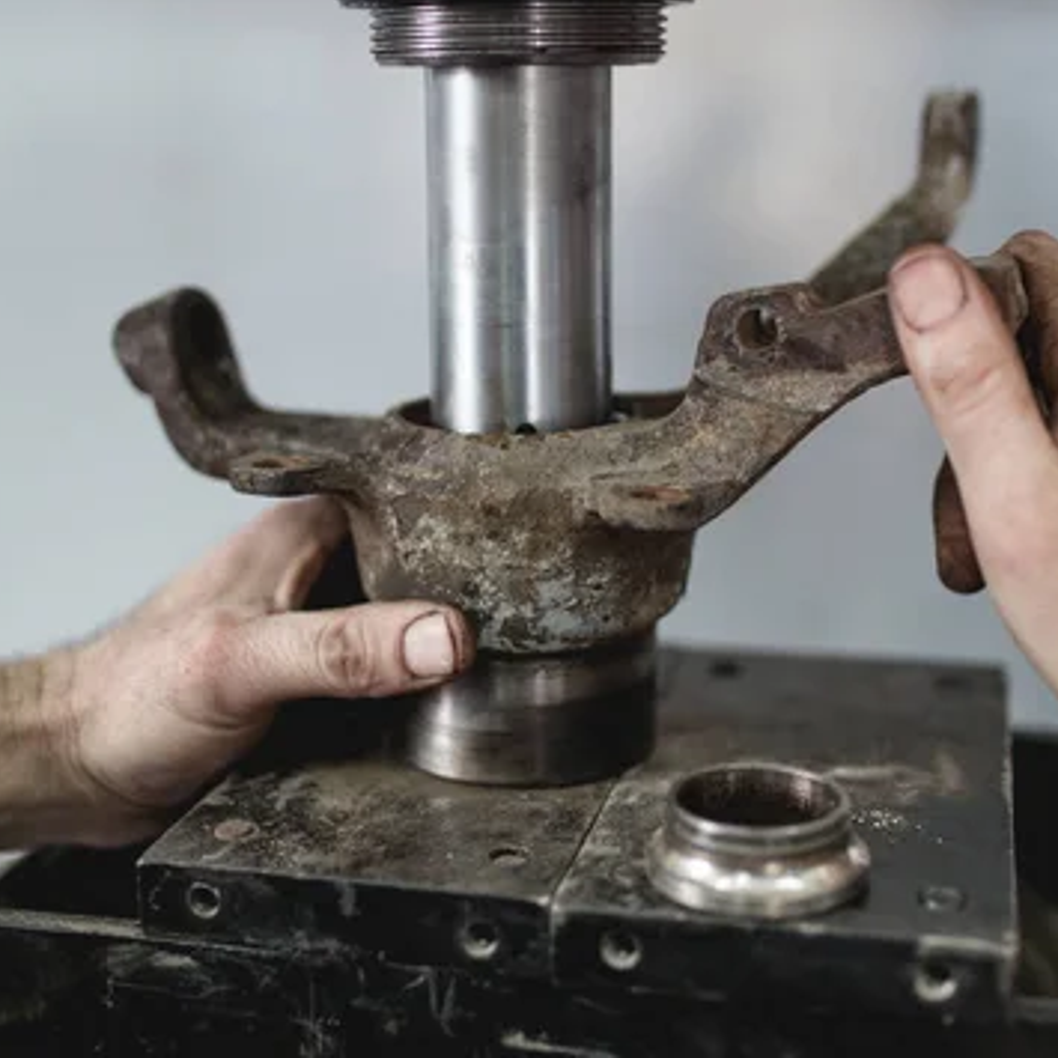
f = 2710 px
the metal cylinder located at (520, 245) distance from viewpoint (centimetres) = 93
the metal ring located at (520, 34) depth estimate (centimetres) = 89
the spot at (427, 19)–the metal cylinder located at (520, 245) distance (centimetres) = 8
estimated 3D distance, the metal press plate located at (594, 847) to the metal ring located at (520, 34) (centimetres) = 27
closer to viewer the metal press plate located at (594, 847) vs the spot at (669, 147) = metal press plate located at (594, 847)
